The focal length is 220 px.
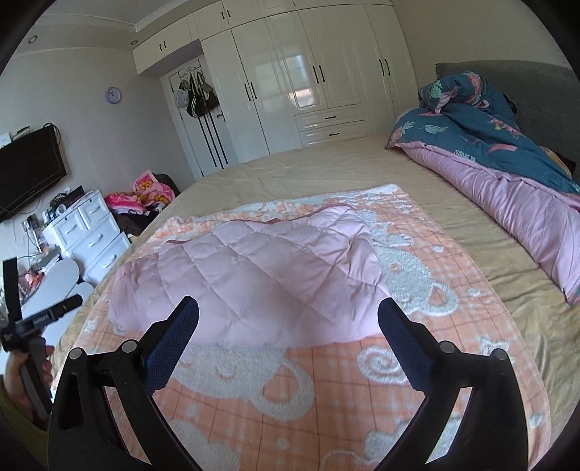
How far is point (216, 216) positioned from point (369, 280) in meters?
0.63

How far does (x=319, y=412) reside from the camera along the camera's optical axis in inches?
8.40

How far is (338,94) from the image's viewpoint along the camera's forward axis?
2.06 meters

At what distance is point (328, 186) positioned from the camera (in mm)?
812

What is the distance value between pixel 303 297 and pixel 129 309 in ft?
1.13

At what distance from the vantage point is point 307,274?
317mm

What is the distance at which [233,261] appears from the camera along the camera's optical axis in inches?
14.39

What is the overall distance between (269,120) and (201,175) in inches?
61.80

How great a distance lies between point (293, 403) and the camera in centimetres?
23.5

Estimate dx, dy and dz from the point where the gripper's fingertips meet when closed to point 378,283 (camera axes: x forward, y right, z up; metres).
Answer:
(0.149, 0.119, -0.024)

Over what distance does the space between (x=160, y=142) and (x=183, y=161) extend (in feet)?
1.84

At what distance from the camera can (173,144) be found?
275.6cm

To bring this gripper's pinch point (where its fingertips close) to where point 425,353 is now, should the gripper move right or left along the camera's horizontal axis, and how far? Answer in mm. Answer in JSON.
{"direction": "right", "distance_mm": 47}

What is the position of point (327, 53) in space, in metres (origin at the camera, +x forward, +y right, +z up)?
(1.787, 0.428, 2.023)

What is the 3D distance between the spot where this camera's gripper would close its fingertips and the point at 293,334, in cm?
17.5

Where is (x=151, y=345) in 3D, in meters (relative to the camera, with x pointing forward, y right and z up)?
(0.067, -0.053, -0.041)

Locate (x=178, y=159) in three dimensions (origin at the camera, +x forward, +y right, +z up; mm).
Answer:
(2856, -1629, 1160)

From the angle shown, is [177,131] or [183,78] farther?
[177,131]

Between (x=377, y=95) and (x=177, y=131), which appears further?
(x=177, y=131)

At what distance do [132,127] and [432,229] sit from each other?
9.580 ft

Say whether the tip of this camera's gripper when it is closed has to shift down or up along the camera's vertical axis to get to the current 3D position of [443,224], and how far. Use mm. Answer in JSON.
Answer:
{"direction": "up", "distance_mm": 71}

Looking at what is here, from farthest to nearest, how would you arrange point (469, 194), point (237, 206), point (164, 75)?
1. point (164, 75)
2. point (237, 206)
3. point (469, 194)

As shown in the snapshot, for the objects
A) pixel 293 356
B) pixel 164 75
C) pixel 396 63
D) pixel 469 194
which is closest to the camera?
pixel 293 356

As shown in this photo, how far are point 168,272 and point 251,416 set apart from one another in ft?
0.96

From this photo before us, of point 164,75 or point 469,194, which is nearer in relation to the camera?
point 469,194

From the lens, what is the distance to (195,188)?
1401mm

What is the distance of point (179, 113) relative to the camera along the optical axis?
268.3cm
